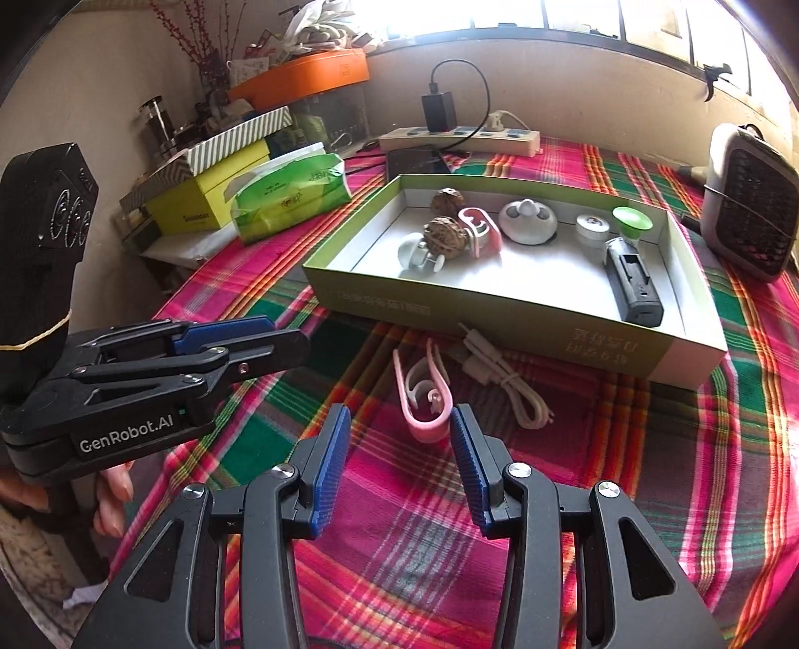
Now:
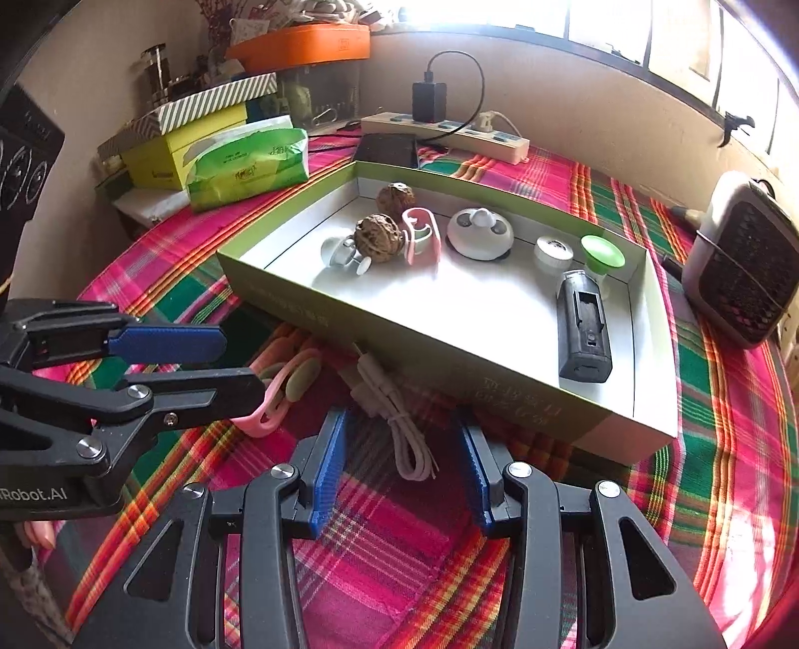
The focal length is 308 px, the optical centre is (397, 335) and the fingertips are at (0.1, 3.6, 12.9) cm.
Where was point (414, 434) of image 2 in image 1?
[528, 390]
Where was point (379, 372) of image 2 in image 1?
[487, 343]
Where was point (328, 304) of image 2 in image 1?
[428, 292]
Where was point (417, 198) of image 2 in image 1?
[466, 199]
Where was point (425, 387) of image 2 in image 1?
[522, 352]
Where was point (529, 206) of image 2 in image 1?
[561, 190]
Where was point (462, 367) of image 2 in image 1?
[553, 325]
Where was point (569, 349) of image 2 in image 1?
[626, 302]
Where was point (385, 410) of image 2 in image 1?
[497, 375]
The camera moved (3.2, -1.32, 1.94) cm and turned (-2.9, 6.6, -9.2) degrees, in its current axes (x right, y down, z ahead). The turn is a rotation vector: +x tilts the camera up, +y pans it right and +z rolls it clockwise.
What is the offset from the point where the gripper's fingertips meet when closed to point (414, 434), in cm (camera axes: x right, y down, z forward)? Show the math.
Match in image 1: (528, 390)
Lens distortion: too large to triangulate
Depth by eye: about 11.3 cm
Right of the camera: about 0.7 cm
Down from the camera: about 3.8 cm
From the fingertips = (right, down, depth) - fingertips = (0.7, 3.8, 11.3) - (0.1, 3.6, 12.9) = (0.6, 0.2, -1.6) cm
If I closed now, would that point be between the fingertips? yes
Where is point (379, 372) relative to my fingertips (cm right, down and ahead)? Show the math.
Match in image 1: (487, 343)
Lens distortion: small
With the camera's turn undone = (487, 343) rotated by (2.9, -6.6, 9.2) degrees = (449, 339)
Parallax in x = 449 - 379 = 70 px
Pixels from centre = 449 - 397 = 52 px
Depth = (focal length * move right - pixels from centre * move ahead) / parallax = (308 * 3.2 - 52 * 1.94) / 70 = (985.6 - 100.88) / 70 = 884.72 / 70 = 12.6 cm
Right of the camera = (x - centre x) * depth / focal length = (379 - 397) * 12.6 / 308 = -0.7 cm
Down from the camera = (y - centre y) * depth / focal length = (372 - 335) * 12.6 / 308 = 1.5 cm
From the fingertips = (right, down, depth) - fingertips = (-0.7, 1.5, 12.6) - (0.1, 3.6, 12.9) = (-0.8, -2.1, -0.3) cm
If I closed now, would that point be between the fingertips? no
